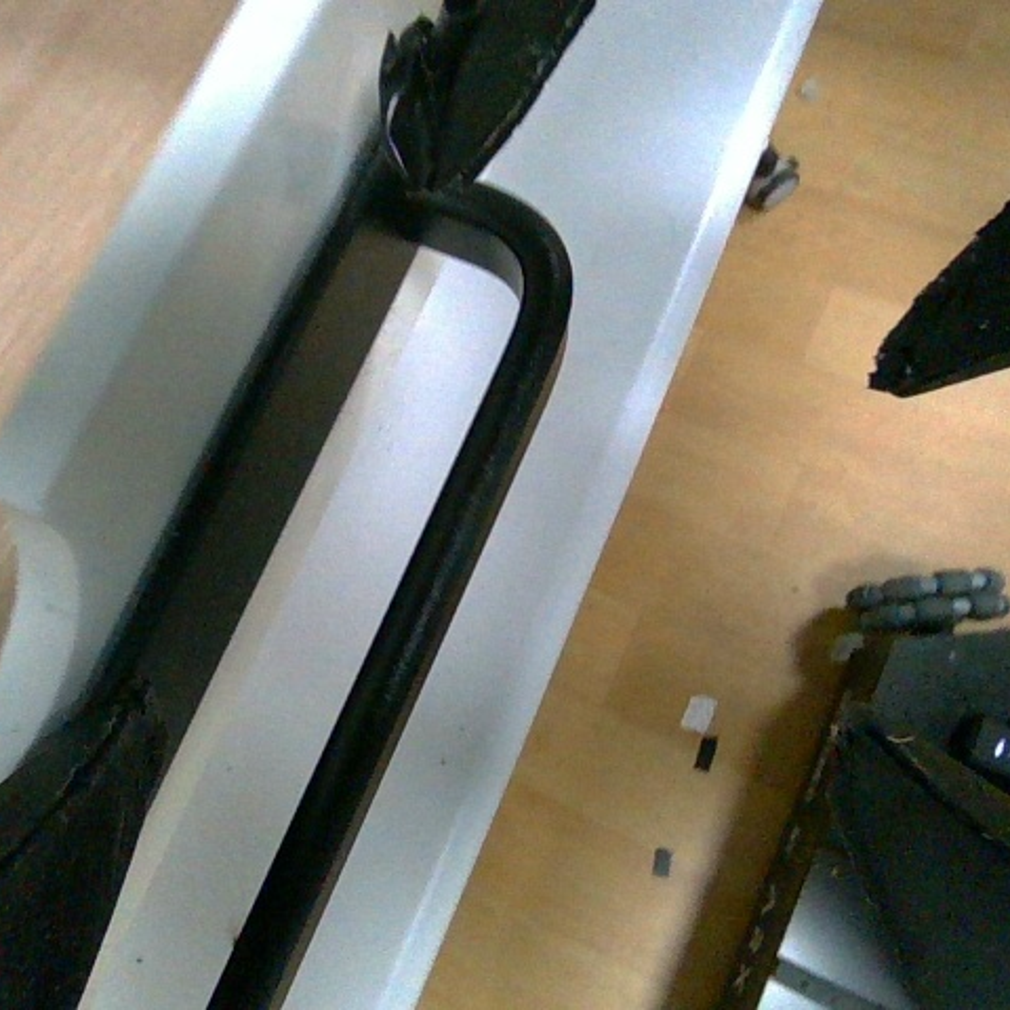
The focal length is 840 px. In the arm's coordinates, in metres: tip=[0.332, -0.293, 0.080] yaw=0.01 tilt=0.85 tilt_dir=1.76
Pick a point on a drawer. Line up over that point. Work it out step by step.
Drawer: at (659, 234)
Spot straight below the gripper: (532, 749)
Gap right in the picture ≈ 0.050 m
Gap up in the picture ≈ 0.172 m
Picture right, in the arm's axes = (cos(yaw), sin(yaw)) = (cos(0.01), sin(0.01)) = (1.000, 0.010)
Picture up, in the arm's axes = (-sin(yaw), cos(yaw)) = (-0.010, 1.000)
Move = gap right × picture right + gap up × picture up = 0.050 × (1.000, 0.010) + 0.172 × (-0.010, 1.000) = (0.048, 0.172) m
New position = tip + move = (0.332, -0.293) + (0.048, 0.172) = (0.380, -0.121) m
Length of the move = √(0.048² + 0.172²) = 0.179 m
Already lined up (within 0.02 m)? 0.179 ≥ 0.02, so no
